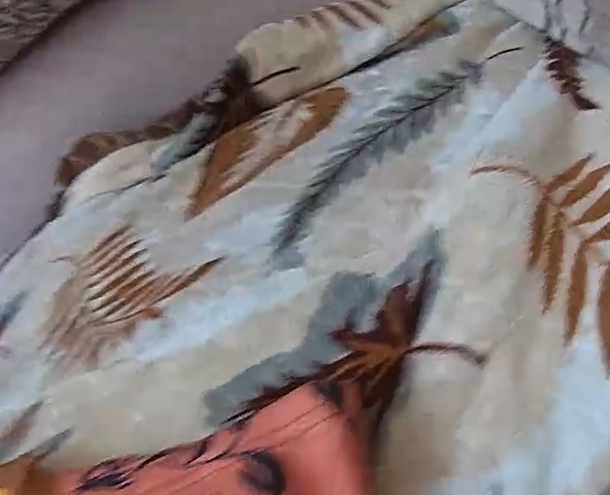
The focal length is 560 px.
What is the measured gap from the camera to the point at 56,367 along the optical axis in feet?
1.199

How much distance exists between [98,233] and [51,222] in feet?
0.449

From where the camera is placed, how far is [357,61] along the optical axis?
482 mm

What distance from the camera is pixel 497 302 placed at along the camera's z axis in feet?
0.814

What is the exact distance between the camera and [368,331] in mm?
274

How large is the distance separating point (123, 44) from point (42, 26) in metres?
0.084

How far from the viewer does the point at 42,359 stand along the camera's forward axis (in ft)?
1.247

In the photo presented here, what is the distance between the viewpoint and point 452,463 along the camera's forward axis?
20.8cm

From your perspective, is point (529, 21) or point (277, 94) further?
point (277, 94)

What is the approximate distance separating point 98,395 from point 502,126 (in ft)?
0.990

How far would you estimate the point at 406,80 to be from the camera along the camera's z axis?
1.414 ft

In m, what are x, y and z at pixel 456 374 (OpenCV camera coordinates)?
(0.068, 0.052, 0.235)

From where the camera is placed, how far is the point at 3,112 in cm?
53.0

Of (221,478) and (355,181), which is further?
(355,181)

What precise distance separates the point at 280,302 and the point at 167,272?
0.111 meters

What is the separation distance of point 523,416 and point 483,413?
17 millimetres

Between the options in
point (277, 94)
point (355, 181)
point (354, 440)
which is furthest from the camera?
point (277, 94)

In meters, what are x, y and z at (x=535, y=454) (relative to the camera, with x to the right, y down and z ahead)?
(0.094, 0.074, 0.196)

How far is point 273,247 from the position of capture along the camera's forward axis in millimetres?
360

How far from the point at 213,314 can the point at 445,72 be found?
26.1cm

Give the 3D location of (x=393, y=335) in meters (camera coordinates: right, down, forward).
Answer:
(0.043, 0.041, 0.265)

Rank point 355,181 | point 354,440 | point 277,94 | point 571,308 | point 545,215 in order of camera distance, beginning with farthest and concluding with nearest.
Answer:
point 277,94
point 355,181
point 545,215
point 571,308
point 354,440

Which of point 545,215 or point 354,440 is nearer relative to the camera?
point 354,440
